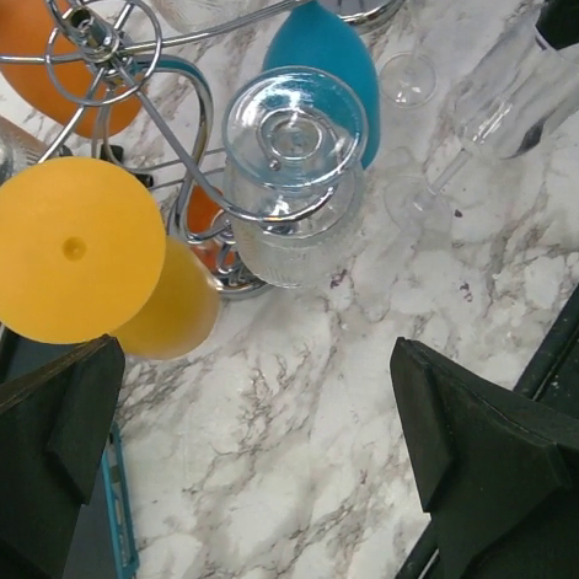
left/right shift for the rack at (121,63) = Left by 6.6 cm.
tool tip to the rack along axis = 14.2 cm.
